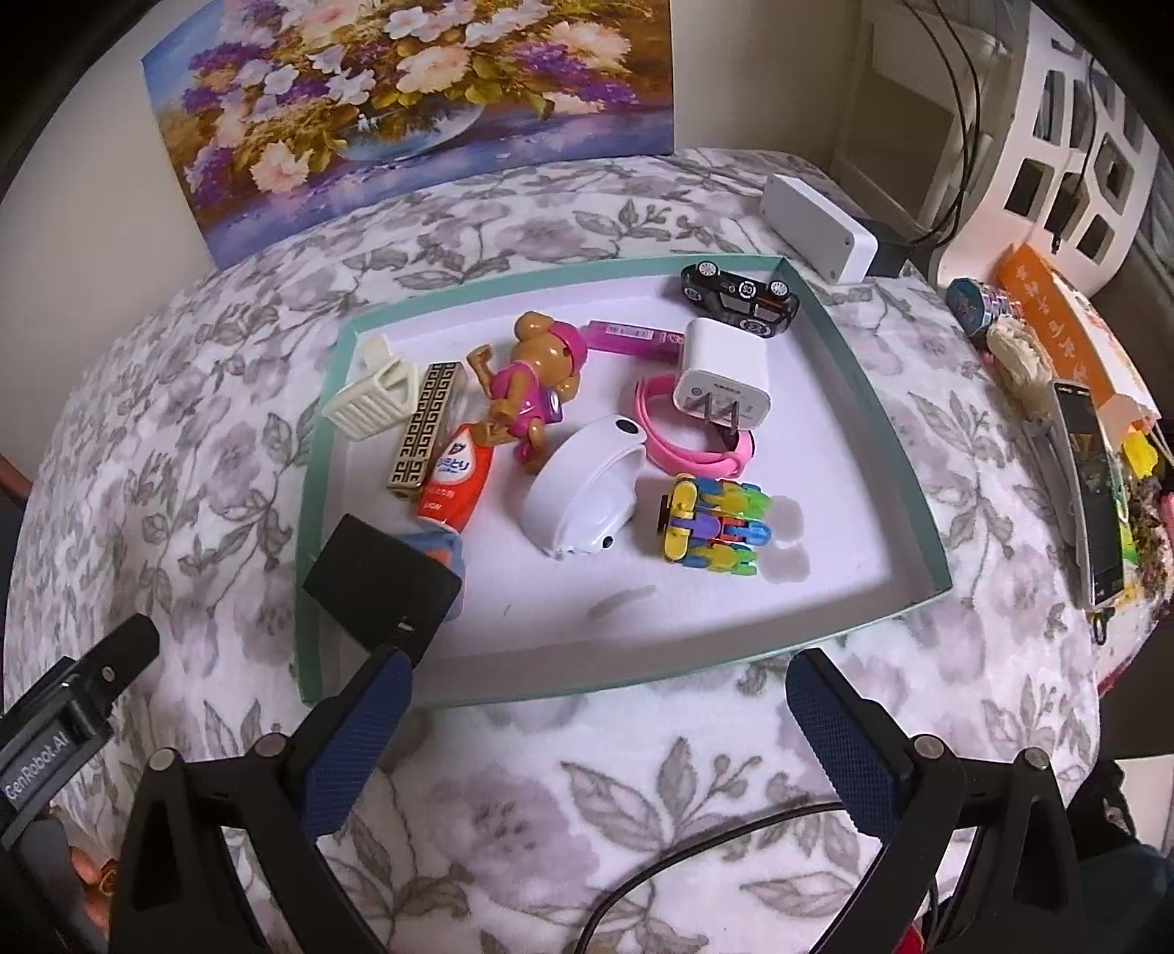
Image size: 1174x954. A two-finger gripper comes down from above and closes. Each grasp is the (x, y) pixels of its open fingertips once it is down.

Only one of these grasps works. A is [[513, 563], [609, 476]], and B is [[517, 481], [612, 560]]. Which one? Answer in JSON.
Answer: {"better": "B", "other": "finger_hits_object"}

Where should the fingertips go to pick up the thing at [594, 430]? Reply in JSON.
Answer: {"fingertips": [[542, 454], [641, 532]]}

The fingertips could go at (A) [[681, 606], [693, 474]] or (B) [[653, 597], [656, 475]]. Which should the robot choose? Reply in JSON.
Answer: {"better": "A", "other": "blocked"}

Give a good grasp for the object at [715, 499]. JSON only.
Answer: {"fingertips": [[635, 580], [771, 493]]}

